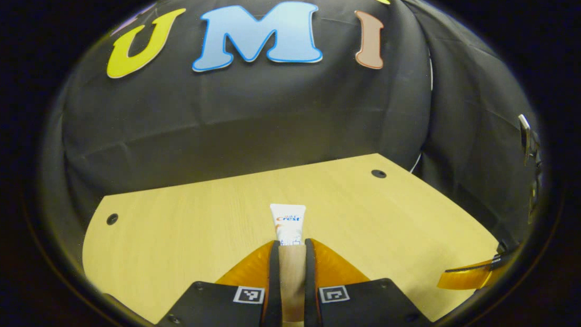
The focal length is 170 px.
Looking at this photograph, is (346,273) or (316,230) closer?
(346,273)

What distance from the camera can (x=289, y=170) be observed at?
0.598 m

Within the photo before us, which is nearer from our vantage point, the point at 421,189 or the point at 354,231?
the point at 354,231

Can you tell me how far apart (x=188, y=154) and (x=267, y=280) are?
1.716 ft

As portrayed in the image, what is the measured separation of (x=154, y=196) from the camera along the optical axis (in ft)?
1.391

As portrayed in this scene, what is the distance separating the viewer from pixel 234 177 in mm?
559

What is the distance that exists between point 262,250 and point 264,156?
0.471 metres

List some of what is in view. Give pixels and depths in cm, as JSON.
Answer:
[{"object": "toothpaste tube", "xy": [288, 222], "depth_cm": 15.7}]

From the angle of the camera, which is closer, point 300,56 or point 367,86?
point 300,56

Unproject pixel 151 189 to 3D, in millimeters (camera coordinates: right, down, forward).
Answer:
(-522, 104, 470)

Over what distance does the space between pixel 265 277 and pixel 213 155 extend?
1.647 ft

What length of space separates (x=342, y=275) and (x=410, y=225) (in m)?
0.351

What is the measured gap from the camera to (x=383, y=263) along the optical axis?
0.737ft

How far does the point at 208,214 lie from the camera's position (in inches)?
15.15

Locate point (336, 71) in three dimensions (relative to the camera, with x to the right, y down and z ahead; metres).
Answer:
(0.161, -0.363, 0.491)

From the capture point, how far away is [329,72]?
486 mm

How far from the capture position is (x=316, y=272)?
88 mm

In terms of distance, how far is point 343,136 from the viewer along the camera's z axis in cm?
63.1
